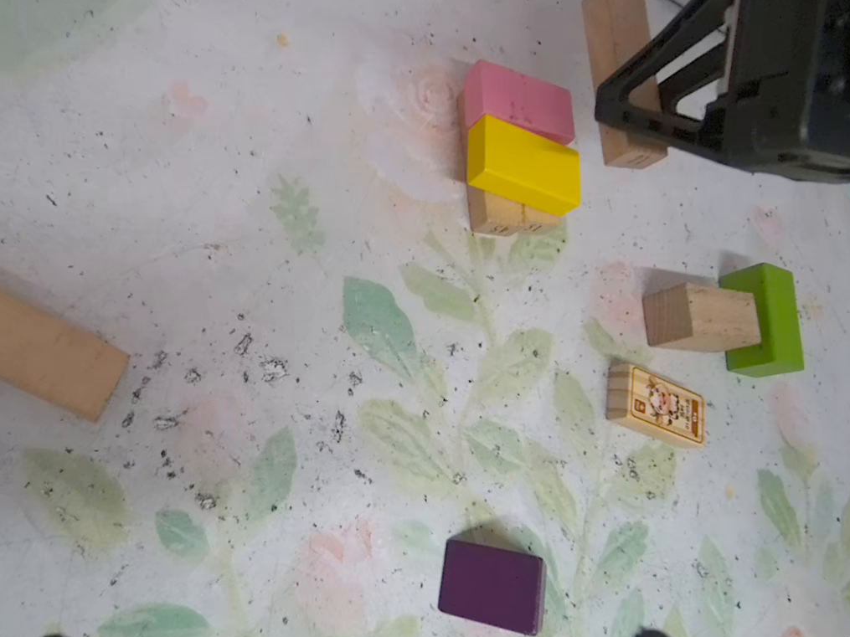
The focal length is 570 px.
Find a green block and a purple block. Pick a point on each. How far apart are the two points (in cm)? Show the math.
Green block: pixel (780, 354), depth ≈ 33.9 cm
Purple block: pixel (489, 577), depth ≈ 24.5 cm
Gap in the image plane ≈ 21.6 cm
Depth gap = 33.9 − 24.5 = 9.4 cm
Distance = √(gap in the image plane² + depth gap²) = √(21.6² + 9.4²) = 23.6 cm
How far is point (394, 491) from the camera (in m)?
0.252
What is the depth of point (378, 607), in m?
0.238
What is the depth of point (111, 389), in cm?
20.0
